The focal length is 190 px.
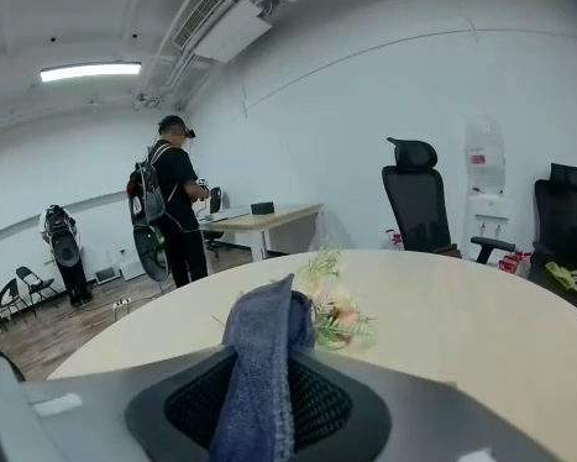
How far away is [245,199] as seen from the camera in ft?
9.24

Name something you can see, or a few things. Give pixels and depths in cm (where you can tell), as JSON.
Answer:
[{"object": "folded ridge", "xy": [261, 395]}, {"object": "backpack", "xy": [153, 190], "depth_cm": 106.5}]

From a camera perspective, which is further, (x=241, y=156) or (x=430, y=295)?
(x=241, y=156)

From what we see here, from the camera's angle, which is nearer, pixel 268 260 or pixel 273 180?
pixel 268 260

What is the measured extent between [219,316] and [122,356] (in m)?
0.19

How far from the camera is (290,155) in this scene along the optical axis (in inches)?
84.40

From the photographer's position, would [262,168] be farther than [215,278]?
Yes

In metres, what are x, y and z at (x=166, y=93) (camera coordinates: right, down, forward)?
(-2.079, -2.577, 2.548)

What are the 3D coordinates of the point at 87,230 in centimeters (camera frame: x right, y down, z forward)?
(-333.7, -11.6, 206.2)

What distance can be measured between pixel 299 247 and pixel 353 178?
3.368ft

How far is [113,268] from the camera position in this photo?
232.6 centimetres

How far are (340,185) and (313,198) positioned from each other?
0.35m

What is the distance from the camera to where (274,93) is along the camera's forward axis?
6.667 ft

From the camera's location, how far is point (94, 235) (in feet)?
7.09

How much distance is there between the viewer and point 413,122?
131.5 centimetres

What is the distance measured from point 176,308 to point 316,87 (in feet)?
7.35

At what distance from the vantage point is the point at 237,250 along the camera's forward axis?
3.38m

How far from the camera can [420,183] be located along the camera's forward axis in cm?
87.3
